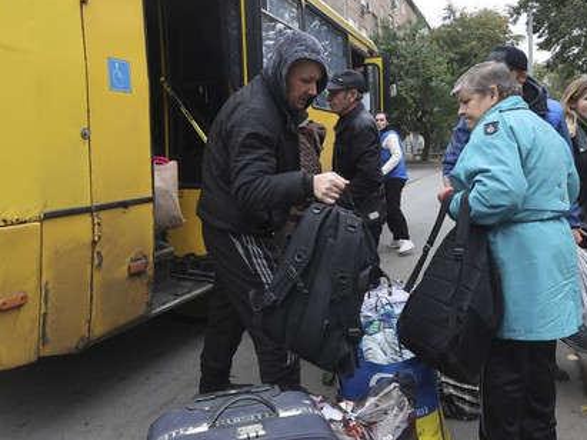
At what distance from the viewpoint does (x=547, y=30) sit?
32669mm

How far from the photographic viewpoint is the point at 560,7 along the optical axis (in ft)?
105

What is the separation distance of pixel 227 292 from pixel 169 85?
2.76m

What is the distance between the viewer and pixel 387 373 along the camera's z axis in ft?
9.00

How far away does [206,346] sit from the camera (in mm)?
3206

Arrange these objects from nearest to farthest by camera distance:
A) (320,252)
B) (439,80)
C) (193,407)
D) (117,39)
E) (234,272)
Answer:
(193,407)
(320,252)
(234,272)
(117,39)
(439,80)

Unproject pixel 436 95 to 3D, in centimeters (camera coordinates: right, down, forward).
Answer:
(726, -627, 3079)

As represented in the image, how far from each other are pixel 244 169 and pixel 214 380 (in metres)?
1.26

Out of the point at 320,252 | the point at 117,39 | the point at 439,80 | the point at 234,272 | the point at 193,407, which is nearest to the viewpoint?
the point at 193,407

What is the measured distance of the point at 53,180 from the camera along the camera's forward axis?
9.71 feet

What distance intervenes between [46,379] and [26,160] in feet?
6.11

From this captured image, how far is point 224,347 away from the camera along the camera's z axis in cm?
316

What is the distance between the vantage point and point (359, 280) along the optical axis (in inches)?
94.5

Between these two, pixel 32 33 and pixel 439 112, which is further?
pixel 439 112

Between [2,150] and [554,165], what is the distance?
2.39m

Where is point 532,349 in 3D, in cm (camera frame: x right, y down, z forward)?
(111, 60, 272)

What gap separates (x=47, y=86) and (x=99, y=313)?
3.89 ft

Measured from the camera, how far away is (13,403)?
12.1 feet

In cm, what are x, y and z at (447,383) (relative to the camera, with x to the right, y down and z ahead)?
(87, 93, 331)

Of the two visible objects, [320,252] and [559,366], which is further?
[559,366]

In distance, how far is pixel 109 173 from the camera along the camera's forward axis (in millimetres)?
3314

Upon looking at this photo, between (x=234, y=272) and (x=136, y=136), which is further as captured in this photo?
(x=136, y=136)

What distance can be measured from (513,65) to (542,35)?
33.3 meters
